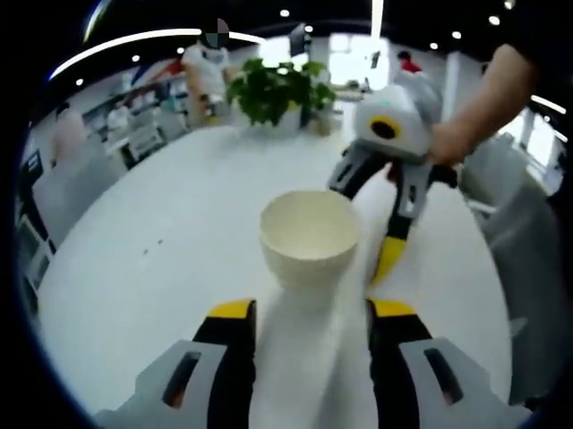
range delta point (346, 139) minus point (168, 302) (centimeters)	43
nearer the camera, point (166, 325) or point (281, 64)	point (166, 325)
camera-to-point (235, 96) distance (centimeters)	53
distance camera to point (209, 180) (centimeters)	42
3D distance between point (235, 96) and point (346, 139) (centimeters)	43
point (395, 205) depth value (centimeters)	18
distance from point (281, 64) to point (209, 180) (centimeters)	48
